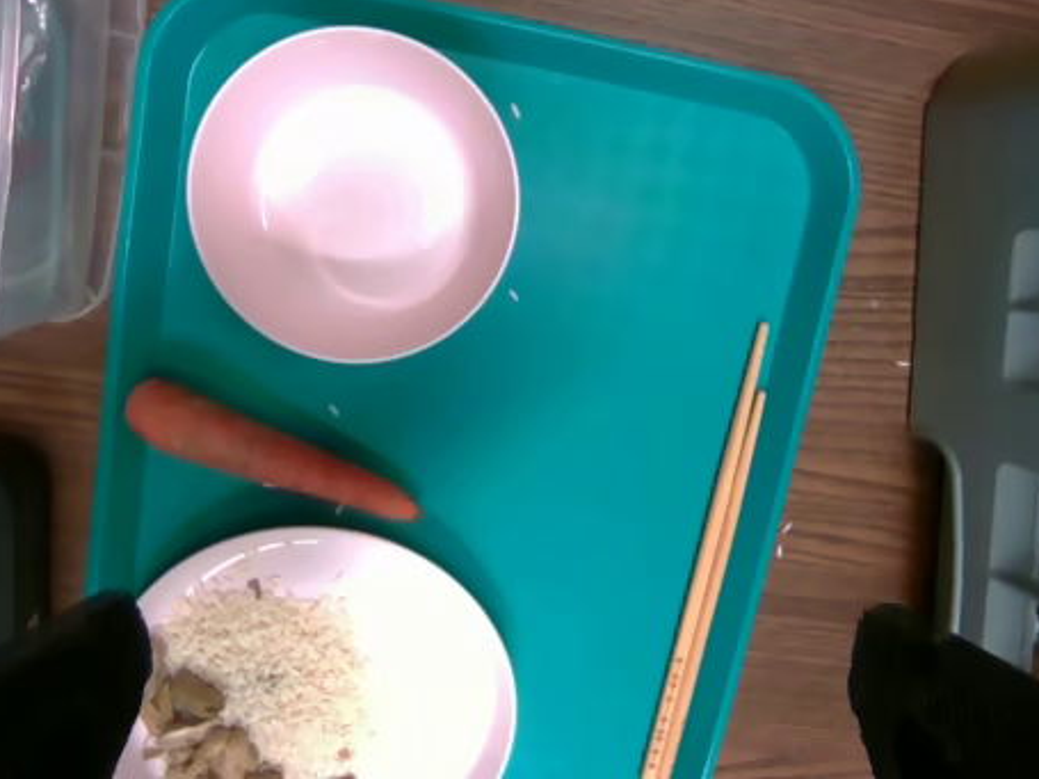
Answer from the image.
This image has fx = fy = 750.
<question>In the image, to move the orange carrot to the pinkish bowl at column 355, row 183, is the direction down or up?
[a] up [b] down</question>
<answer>a</answer>
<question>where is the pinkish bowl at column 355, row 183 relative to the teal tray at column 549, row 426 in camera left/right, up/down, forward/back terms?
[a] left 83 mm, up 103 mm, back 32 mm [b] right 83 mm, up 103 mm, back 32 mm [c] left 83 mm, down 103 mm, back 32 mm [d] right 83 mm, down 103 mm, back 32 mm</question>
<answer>a</answer>
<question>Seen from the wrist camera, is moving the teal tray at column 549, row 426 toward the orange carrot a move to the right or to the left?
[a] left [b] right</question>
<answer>a</answer>
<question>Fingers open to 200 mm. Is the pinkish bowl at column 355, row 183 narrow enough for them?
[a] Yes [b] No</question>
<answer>a</answer>
